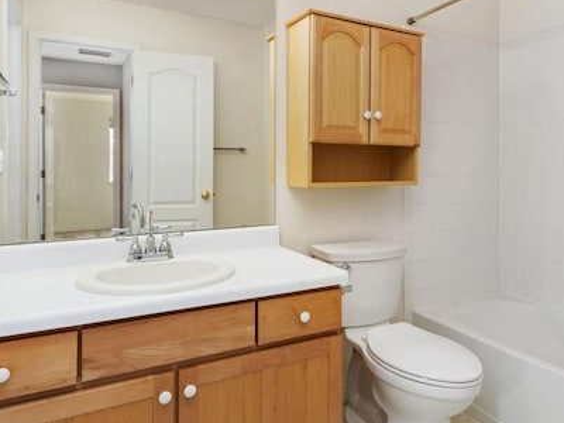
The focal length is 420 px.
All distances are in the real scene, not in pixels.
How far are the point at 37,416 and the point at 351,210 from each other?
1.46 meters

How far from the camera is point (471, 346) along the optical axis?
1924 mm

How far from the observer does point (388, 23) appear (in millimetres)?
2102

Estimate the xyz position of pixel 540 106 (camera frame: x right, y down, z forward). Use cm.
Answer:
(146, -59, 224)

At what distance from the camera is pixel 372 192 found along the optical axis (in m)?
2.13

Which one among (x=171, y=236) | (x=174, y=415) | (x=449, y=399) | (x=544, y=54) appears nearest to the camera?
(x=174, y=415)

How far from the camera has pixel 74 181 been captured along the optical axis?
157 cm

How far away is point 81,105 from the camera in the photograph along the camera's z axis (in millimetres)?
1560

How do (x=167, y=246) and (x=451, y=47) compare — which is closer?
(x=167, y=246)

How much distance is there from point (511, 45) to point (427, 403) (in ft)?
6.84

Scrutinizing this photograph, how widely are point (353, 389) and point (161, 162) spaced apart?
1.37m

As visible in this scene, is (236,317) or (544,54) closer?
(236,317)

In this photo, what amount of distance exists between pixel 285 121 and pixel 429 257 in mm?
1107

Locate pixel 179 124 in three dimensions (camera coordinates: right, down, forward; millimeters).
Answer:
(-403, -352, 1717)

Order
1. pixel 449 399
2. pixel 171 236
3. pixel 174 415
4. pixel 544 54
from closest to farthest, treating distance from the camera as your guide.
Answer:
pixel 174 415, pixel 449 399, pixel 171 236, pixel 544 54

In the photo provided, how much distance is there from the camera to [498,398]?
1814 mm

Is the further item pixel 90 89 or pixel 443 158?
pixel 443 158

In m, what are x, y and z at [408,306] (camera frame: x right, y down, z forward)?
(0.69, 0.51, 2.26)

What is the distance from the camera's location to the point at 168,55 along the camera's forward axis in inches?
66.1

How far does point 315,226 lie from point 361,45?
0.84 meters

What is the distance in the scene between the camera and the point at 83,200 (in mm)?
1578

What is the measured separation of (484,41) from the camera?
2381mm

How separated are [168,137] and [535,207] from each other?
2.01 m
